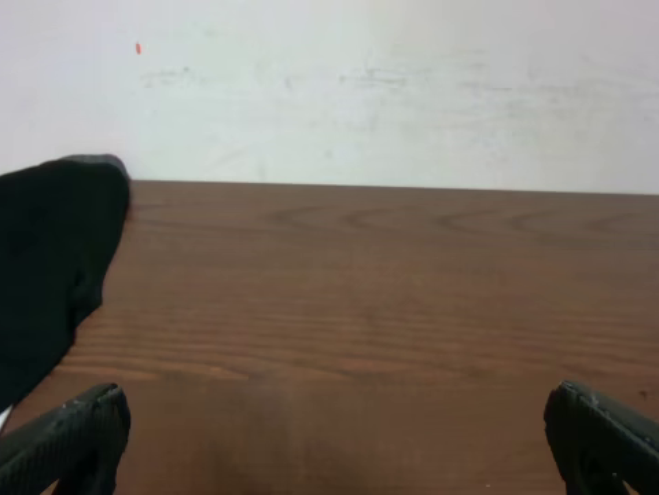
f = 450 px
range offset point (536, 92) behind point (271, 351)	0.234 meters.
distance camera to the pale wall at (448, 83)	0.568 meters.
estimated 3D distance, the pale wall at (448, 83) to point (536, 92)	0.119 meters.
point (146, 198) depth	0.561 meters.
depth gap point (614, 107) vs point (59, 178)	0.101 meters.
